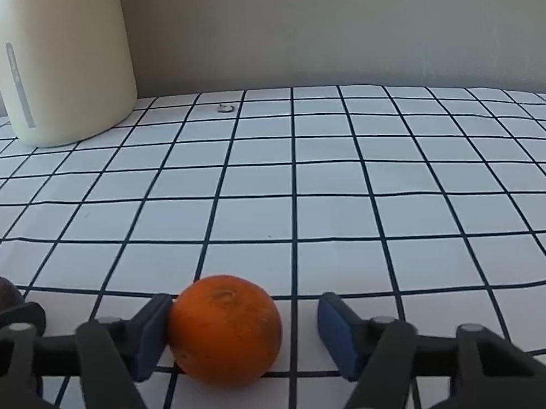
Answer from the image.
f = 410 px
The estimated width of the small orange at pixel (224, 323) is 3.7 centimeters.
The z-distance from the camera to the small orange at pixel (224, 323) is 11.8 centimeters.
